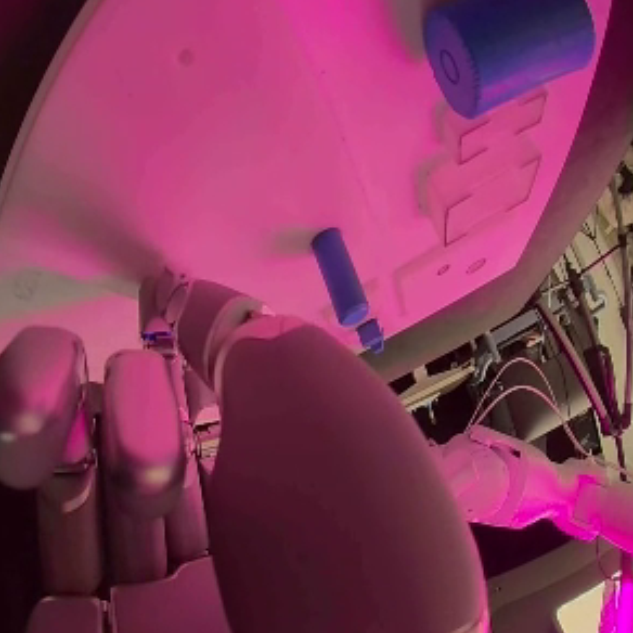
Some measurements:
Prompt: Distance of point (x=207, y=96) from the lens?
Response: about 3.2 inches

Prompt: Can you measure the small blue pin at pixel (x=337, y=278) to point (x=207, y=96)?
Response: about 3.2 inches

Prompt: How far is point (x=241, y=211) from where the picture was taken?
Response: about 5.0 inches

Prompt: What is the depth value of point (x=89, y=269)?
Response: about 4.1 inches

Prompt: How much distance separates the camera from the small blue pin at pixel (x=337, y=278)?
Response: about 5.4 inches

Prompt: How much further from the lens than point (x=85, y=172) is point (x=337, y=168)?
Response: about 2.2 inches

